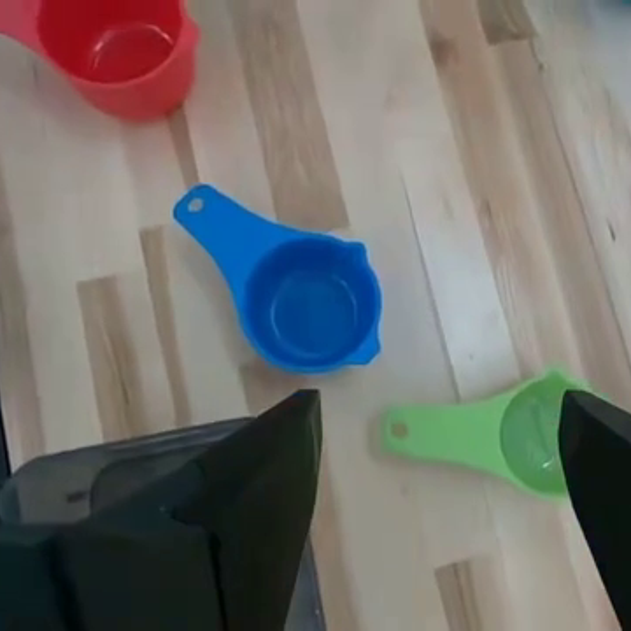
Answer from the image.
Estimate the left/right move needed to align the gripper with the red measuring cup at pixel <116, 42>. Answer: It comes to 20.0cm left.
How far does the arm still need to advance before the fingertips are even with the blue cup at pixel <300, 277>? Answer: Something like 23.3cm.
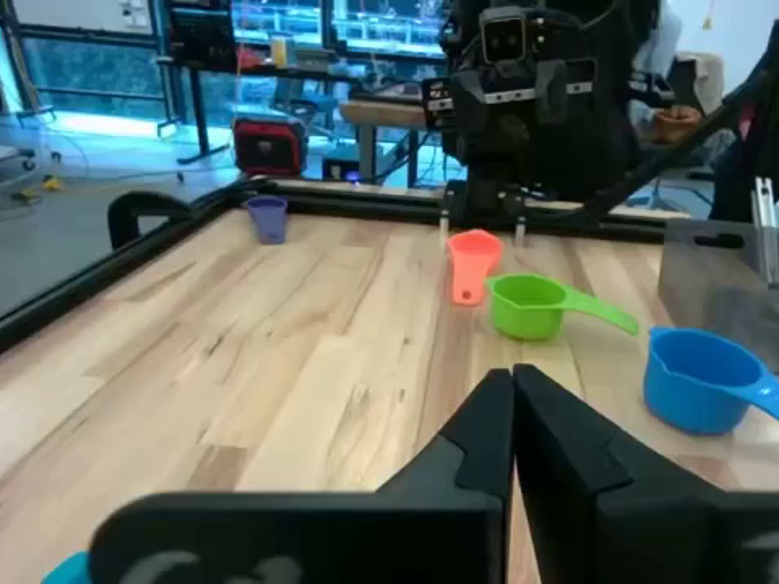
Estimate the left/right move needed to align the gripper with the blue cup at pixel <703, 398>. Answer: It comes to 15.5cm right.
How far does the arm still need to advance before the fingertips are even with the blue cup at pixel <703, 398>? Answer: Something like 21.8cm.
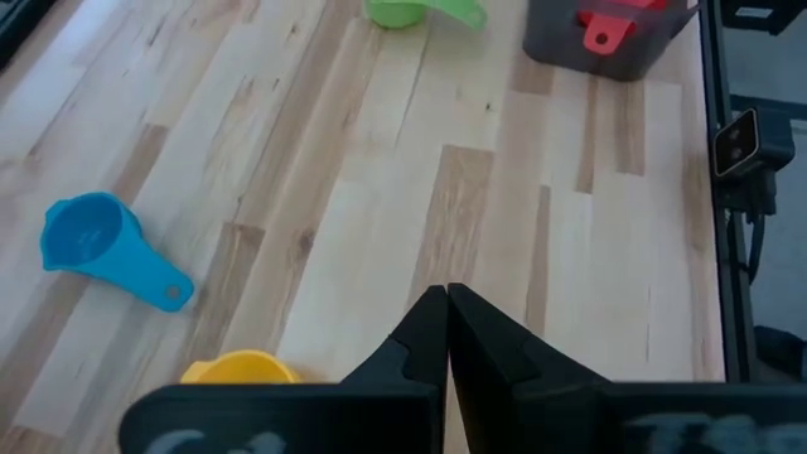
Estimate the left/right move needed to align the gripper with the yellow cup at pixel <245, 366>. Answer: It comes to 12.1cm left.
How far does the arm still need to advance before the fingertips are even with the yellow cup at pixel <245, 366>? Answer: Something like 13.3cm.
